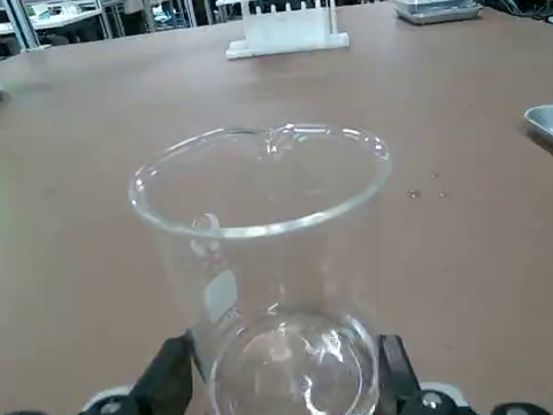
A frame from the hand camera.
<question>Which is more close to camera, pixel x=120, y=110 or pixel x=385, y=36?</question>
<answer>pixel x=120, y=110</answer>
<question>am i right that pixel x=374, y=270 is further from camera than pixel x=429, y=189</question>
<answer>no</answer>
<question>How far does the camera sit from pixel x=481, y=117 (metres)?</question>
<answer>0.402 m</answer>
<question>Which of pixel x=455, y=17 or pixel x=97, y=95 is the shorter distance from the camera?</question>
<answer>pixel x=97, y=95</answer>
